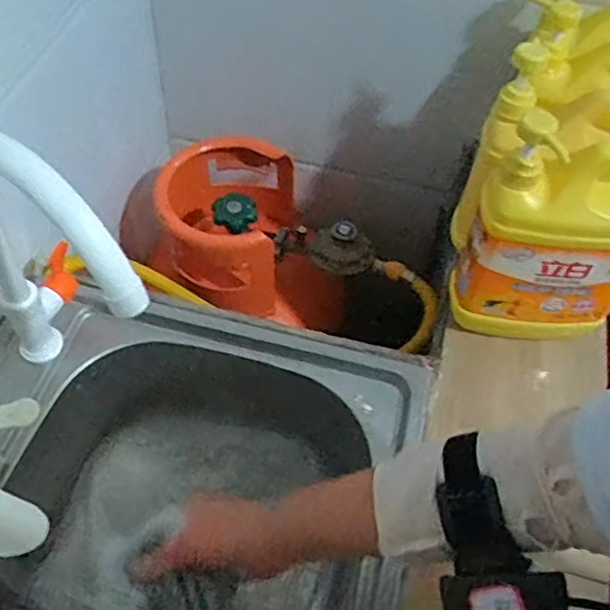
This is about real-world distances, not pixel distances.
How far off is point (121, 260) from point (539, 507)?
272 millimetres

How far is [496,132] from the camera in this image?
1.979 feet

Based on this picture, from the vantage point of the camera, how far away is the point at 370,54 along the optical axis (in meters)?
0.816

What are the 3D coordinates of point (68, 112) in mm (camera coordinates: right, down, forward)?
(-325, -264, 883)

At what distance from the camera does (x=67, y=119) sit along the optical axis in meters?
0.889

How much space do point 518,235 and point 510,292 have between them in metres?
0.072

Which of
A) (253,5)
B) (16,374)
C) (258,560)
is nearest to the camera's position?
(258,560)

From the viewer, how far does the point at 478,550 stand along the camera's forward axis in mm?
381

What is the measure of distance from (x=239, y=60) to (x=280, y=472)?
533mm

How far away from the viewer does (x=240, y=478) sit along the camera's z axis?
74.2 centimetres

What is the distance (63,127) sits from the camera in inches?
35.17

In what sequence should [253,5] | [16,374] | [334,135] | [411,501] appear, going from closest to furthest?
[411,501] → [16,374] → [253,5] → [334,135]

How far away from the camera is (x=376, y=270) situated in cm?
82.0

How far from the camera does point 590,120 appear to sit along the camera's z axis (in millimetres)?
582

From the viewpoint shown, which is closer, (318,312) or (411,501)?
(411,501)

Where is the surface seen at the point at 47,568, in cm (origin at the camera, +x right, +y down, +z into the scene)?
(-25.5, 26.1, 64.4)

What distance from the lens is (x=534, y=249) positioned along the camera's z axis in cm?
55.8

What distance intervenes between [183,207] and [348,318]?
0.933ft

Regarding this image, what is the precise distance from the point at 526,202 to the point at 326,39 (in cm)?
40.1

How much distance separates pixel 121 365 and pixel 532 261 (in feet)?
1.442

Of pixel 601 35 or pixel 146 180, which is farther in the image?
pixel 146 180

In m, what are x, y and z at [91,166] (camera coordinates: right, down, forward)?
(-0.313, -0.204, 0.946)

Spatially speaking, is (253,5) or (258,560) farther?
(253,5)
